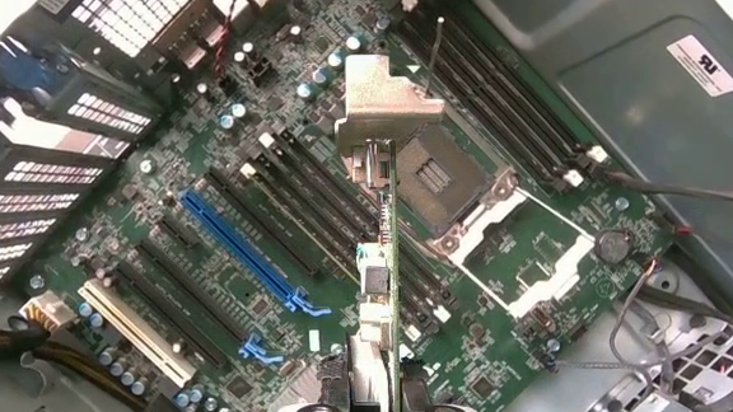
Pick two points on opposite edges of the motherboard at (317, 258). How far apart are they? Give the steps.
True span ≈ 30.6 cm
Endpoints: (178, 406), (513, 51)
Span in the image = √((513 - 178)² + (406 - 51)²) = 488 px
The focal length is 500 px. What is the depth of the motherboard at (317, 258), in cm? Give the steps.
Depth = focal length × true span / span in the image = 500 × 30.6 / 488 = 31.4 cm
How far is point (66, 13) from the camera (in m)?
0.178
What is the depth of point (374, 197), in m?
0.311
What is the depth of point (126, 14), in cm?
23.1
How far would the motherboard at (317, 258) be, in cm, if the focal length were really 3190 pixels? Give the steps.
Depth = focal length × true span / span in the image = 3190 × 30.6 / 488 = 200.0 cm
